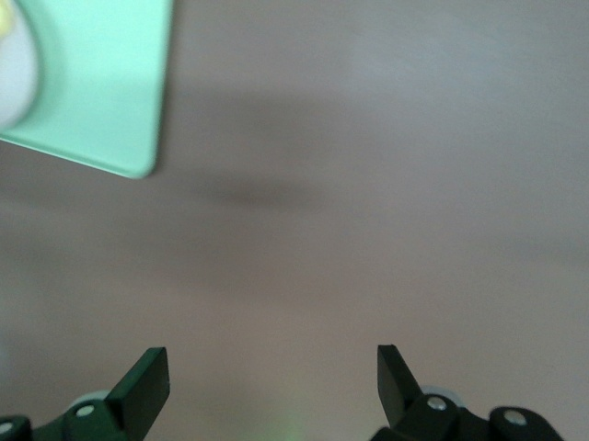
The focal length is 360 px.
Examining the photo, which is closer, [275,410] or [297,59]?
[297,59]

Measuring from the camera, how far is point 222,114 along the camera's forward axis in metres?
0.433

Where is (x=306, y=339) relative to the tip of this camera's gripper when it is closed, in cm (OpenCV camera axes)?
(2.6, 11.8, 37.2)

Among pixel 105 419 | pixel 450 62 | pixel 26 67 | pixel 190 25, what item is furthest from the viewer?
pixel 26 67

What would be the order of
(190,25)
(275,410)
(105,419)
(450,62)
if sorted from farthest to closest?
(275,410), (190,25), (450,62), (105,419)

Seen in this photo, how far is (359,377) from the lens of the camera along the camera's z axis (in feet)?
1.788

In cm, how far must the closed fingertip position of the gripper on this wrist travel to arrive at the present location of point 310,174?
30.6

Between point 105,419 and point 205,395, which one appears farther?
point 205,395

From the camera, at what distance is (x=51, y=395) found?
680 mm

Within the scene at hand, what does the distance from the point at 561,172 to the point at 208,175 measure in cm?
42.0

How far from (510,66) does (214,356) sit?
562 millimetres

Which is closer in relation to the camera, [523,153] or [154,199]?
[523,153]

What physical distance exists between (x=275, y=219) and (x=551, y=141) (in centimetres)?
33.1

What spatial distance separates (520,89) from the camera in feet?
1.229

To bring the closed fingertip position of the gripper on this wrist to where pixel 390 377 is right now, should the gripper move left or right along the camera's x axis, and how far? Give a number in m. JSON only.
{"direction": "right", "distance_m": 0.044}

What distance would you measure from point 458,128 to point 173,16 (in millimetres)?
347

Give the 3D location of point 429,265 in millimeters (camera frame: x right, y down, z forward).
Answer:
(173, 58, 463)

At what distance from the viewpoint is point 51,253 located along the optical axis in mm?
553

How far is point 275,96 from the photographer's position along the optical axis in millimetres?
416

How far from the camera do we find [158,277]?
1.762 feet

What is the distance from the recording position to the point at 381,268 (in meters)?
0.475

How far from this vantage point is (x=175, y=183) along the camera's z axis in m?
0.476

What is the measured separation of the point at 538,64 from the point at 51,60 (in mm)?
562

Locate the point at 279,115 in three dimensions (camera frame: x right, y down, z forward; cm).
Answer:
(-2.1, -12.7, 42.3)

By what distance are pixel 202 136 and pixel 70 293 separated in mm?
361

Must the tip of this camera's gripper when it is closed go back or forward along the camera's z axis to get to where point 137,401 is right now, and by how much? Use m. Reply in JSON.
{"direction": "back", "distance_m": 0.044}

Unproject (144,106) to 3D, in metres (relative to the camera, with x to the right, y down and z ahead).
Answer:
(-0.190, -0.145, 0.443)
